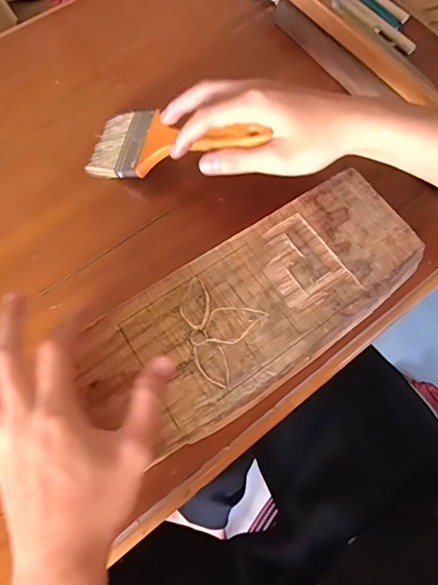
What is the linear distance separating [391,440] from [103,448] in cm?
29.4

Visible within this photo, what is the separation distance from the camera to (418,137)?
13.57 inches

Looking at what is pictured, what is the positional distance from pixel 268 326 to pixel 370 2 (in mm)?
426

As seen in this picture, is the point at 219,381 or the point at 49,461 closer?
the point at 49,461

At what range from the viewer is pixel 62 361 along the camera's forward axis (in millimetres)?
299

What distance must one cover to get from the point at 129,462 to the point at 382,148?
293mm

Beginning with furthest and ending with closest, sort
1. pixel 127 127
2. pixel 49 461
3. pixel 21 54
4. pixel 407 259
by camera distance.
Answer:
pixel 21 54 → pixel 127 127 → pixel 407 259 → pixel 49 461

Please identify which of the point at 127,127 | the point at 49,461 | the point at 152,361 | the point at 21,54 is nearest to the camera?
the point at 49,461

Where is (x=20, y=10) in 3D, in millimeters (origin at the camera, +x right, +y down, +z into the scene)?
(-304, -432, 698)

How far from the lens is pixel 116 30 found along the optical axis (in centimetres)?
51.6

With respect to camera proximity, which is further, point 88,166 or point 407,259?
point 88,166

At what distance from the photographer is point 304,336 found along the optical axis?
363mm

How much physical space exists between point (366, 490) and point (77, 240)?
354mm

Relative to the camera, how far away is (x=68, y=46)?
0.499 m

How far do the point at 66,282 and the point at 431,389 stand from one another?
91.8cm

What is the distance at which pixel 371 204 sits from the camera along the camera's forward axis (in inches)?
15.93

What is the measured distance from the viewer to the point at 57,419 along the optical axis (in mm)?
283

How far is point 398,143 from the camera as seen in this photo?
352mm

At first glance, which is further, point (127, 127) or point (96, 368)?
point (127, 127)

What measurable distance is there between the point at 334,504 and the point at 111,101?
459 mm

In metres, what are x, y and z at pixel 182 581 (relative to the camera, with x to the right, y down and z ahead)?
(-0.037, 0.293, 0.480)

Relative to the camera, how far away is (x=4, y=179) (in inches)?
17.65

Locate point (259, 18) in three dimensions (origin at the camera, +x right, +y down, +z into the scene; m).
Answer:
(0.047, -0.322, 0.533)
